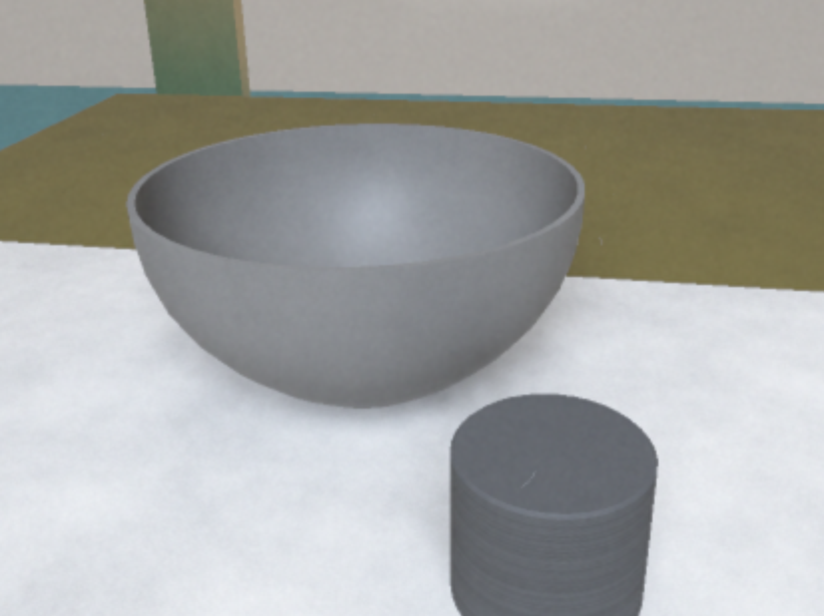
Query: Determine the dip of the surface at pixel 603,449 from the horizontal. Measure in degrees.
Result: 0
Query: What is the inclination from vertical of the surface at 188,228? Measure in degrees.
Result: 17
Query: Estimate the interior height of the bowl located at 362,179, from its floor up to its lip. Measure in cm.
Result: 7.3
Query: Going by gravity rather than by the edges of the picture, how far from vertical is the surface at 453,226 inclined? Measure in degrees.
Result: 32
